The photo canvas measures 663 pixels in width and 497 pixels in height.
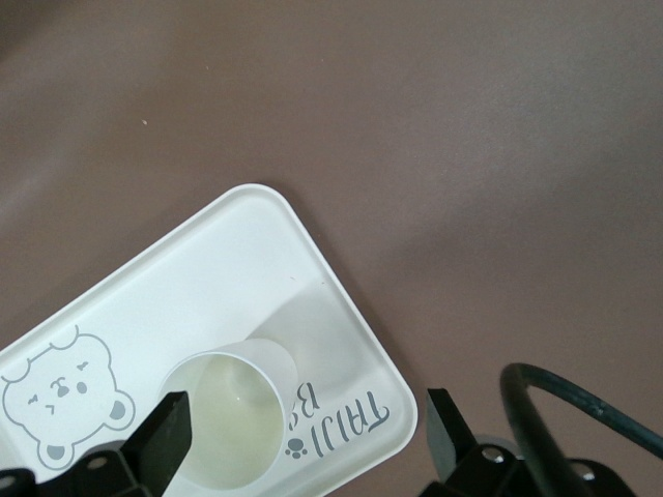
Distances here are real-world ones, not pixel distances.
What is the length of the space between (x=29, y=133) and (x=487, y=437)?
16.54 inches

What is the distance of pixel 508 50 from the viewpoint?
0.923ft

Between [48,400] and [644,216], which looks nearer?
[644,216]

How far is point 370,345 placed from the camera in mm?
289

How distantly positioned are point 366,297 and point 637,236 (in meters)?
0.191

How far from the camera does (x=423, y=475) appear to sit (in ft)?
0.943

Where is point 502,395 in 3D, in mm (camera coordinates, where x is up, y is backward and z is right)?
(-45, -123, 52)

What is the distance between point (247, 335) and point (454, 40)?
26.2cm

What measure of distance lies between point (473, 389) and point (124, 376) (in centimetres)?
26.3

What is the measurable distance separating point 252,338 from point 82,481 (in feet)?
0.662

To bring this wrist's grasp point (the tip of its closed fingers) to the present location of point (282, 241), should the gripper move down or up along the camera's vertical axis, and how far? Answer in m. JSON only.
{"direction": "up", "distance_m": 0.066}

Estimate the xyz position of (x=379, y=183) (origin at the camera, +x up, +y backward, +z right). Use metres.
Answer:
(0.048, -0.291, 0.033)

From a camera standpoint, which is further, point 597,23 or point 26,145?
point 26,145

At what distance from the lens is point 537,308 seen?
0.916 feet

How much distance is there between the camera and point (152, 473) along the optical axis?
4.66 inches

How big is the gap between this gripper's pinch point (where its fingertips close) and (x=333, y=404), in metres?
0.139

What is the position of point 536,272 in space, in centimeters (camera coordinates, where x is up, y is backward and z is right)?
(-1.6, -27.9, 14.1)

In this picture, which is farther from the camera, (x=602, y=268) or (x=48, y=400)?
(x=48, y=400)

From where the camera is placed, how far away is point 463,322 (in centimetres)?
28.5

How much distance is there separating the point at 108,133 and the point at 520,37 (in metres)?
0.315

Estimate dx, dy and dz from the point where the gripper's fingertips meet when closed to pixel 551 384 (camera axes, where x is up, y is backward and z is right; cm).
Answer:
(-0.4, -2.4, 11.4)

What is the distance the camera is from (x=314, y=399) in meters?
0.294

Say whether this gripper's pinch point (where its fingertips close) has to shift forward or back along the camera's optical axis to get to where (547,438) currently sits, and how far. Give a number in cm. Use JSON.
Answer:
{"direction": "back", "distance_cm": 6.7}

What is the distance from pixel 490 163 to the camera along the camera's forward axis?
28.2 centimetres

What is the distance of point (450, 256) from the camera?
0.937 feet
